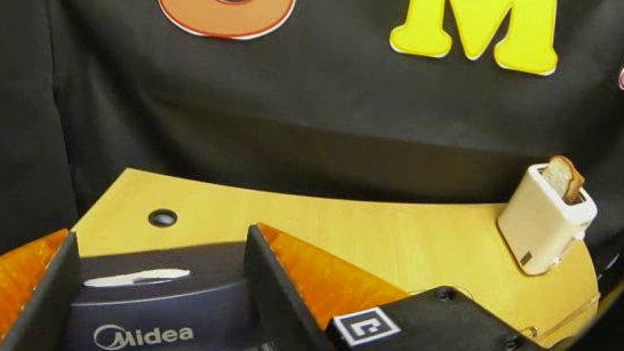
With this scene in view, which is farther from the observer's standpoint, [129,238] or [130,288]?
[129,238]

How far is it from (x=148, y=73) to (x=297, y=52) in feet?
0.948

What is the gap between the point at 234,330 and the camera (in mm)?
135

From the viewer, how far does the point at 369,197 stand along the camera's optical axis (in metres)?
0.770

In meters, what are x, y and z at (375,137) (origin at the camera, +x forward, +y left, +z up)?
(0.656, -0.116, 0.070)

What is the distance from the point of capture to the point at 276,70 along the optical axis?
1.977ft

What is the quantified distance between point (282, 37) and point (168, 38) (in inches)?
8.27

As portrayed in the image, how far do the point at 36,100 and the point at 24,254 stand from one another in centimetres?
72.6

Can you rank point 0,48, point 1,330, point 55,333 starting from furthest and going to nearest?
point 0,48, point 55,333, point 1,330

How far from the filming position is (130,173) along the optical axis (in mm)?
706

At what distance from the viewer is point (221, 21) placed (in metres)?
0.554

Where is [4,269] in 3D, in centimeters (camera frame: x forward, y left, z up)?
(8.8, 9.4, -4.5)

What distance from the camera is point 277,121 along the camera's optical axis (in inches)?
25.67

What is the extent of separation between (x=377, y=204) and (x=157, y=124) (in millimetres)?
487

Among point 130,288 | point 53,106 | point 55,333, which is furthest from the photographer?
point 53,106

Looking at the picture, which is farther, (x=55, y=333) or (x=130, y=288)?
(x=130, y=288)

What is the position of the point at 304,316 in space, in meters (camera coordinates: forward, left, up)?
(0.096, -0.002, -0.044)

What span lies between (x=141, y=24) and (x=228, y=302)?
620 mm

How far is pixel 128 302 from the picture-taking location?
11.1cm

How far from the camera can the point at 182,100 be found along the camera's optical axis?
638 mm

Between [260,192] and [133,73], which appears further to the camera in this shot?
[260,192]

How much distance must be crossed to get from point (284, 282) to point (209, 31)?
576 mm

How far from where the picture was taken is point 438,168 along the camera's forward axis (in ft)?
2.280
